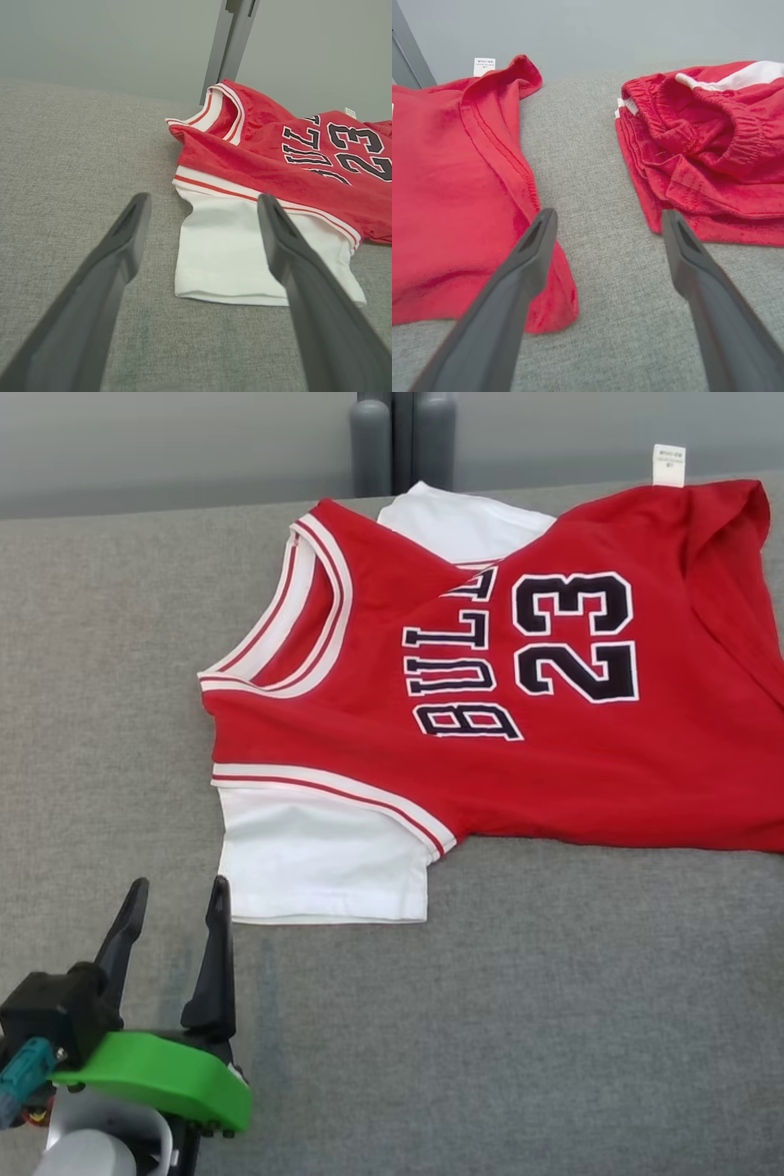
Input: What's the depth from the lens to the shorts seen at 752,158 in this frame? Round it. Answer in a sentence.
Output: The shorts seen at 752,158 lie at roughly 14 centimetres from the camera.
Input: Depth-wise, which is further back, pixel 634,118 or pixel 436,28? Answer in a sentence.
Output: In this photo, of pixel 634,118 and pixel 436,28, the more distant one is pixel 436,28.
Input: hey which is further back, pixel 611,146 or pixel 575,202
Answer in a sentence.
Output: Of pixel 611,146 and pixel 575,202, the camera is farther from pixel 611,146.
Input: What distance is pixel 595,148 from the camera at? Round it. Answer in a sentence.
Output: The scene depth at pixel 595,148 is 21 centimetres.
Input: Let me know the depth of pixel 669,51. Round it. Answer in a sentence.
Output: In camera coordinates, pixel 669,51 has a depth of 62 centimetres.
